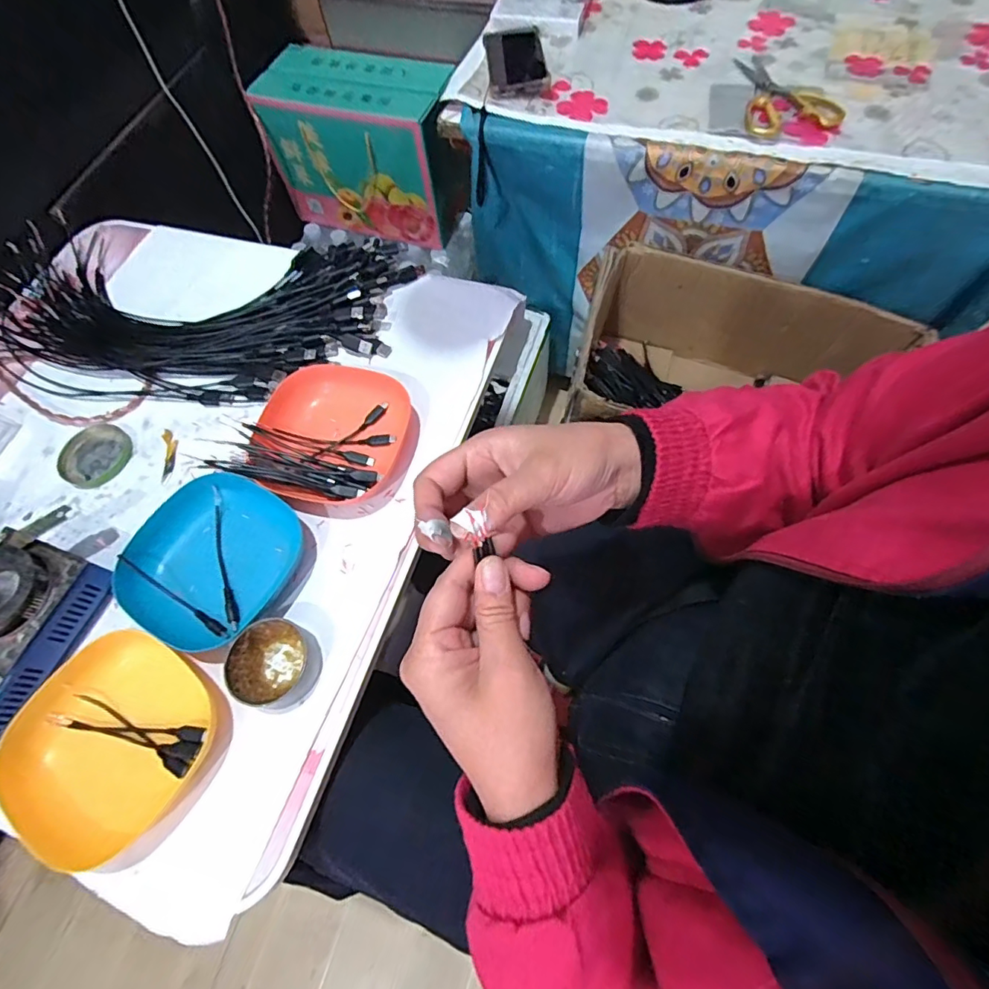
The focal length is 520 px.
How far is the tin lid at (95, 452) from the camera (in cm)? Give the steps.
Edges: (67, 482), (121, 429)
True span ≈ 7.6 cm
Span in the image = √((121 - 67)² + (482 - 429)²) = 76 px
Distance from the camera = focal length × true span / span in the image = 520 × 7.6 / 76 = 52.0 cm
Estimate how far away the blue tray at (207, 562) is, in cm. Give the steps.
Edges: (143, 629), (277, 496)
True span ≈ 16.2 cm
Span in the image = √((277 - 143)² + (629 - 496)²) = 189 px
Distance from the camera = focal length × true span / span in the image = 520 × 16.2 / 189 = 44.6 cm
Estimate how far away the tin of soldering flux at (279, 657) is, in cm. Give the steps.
Edges: (223, 662), (322, 662)
True span ≈ 7.7 cm
Span in the image = 322 - 223 = 99 px
Distance from the camera = focal length × true span / span in the image = 520 × 7.7 / 99 = 40.4 cm
